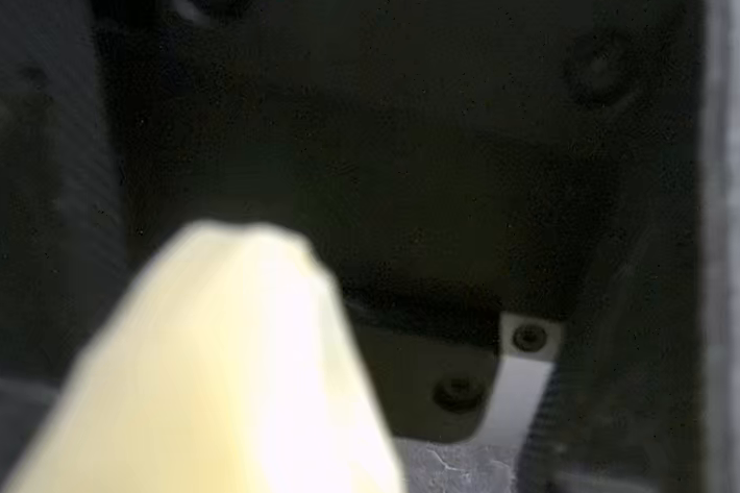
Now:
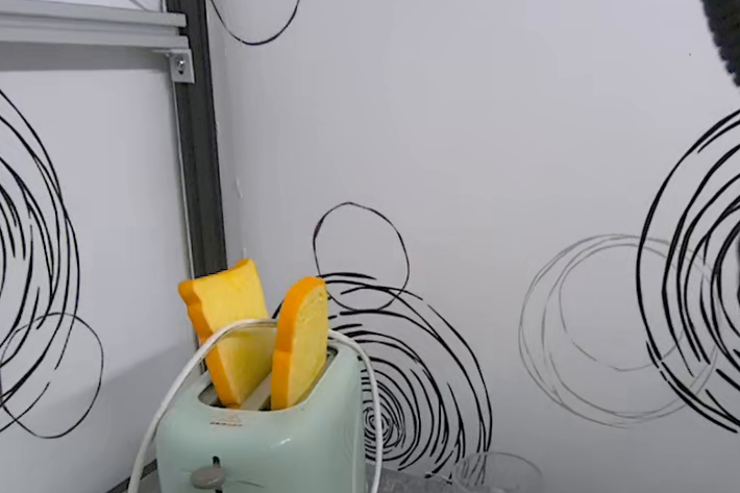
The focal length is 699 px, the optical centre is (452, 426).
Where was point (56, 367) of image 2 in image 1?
out of view
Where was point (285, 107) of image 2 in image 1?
out of view
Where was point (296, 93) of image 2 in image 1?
out of view
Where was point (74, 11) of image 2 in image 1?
out of view
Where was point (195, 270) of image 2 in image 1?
out of view
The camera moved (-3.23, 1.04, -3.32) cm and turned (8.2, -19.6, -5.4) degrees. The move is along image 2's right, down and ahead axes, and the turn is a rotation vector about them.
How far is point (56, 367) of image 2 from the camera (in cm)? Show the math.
Match in image 1: out of view, so can't triangulate
Estimated depth ≈ 70.2 cm
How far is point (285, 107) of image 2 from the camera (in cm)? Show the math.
Match in image 1: out of view, so can't triangulate
Estimated depth ≈ 76.2 cm
